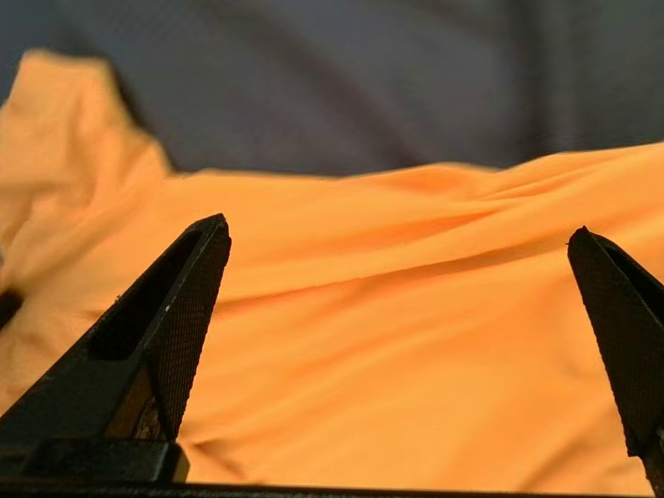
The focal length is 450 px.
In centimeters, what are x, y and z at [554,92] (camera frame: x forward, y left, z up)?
(21.0, -10.9, 7.7)

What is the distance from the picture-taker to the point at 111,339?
0.08m

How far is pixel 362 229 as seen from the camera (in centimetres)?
25.6

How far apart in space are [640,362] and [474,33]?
199 millimetres

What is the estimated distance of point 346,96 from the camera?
25.9cm

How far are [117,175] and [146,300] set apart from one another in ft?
0.89

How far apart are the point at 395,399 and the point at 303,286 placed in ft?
0.29

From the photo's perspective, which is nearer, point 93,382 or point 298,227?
point 93,382

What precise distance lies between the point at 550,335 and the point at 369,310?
0.327 ft

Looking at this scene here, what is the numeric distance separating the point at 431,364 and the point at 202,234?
18.0cm

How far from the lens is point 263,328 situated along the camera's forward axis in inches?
11.51

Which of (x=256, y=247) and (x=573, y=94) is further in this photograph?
(x=256, y=247)

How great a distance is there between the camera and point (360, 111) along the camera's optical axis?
257 millimetres

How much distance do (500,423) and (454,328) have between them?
0.06 m

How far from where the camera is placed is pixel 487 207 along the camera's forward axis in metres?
0.22

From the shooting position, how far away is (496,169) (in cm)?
23.0

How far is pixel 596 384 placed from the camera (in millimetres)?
212

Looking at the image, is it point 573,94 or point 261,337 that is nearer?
point 573,94

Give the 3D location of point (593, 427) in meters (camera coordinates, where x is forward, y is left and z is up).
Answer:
(0.213, -0.132, -0.090)

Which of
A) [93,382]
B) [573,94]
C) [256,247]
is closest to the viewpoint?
[93,382]

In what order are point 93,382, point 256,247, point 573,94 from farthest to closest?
point 256,247
point 573,94
point 93,382

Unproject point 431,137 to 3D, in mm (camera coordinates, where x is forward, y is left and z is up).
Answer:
(241, -55, 62)

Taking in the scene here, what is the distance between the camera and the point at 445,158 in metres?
0.24
